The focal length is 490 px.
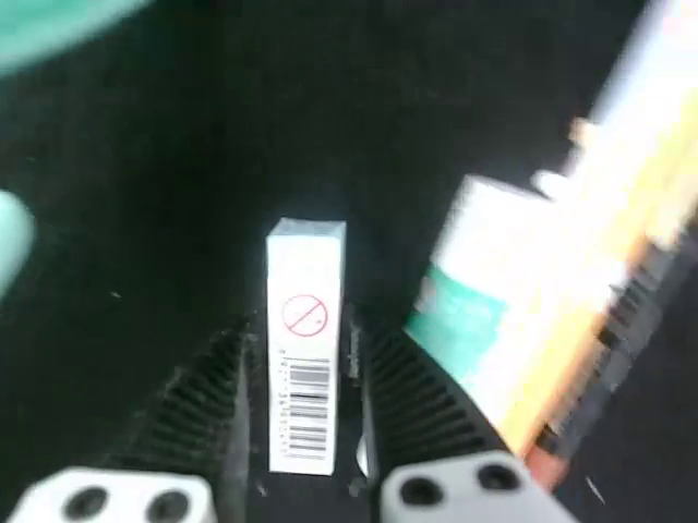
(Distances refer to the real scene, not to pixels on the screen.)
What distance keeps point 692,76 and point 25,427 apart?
190 millimetres

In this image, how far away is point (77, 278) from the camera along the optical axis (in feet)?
0.415

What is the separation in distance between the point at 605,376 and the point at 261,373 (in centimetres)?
9.5

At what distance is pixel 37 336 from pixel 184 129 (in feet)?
0.229

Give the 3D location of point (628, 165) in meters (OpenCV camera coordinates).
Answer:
(0.064, -0.020, 0.111)

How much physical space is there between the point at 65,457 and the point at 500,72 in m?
0.157

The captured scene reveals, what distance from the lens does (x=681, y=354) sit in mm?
137

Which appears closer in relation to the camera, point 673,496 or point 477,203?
point 477,203

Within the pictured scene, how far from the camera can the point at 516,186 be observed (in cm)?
12.1

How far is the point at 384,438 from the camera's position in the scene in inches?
3.53

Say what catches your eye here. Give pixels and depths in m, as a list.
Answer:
- teal pouch (53, 21): 0.106 m
- small white barcoded box (307, 274): 0.110 m

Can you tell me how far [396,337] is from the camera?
0.380 ft

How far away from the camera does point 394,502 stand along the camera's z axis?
75mm

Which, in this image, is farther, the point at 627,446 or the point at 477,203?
the point at 627,446

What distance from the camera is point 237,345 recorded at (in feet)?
0.366

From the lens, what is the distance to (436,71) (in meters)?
0.111

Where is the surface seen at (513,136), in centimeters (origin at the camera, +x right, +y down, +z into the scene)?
(4.0, -2.7, 11.6)
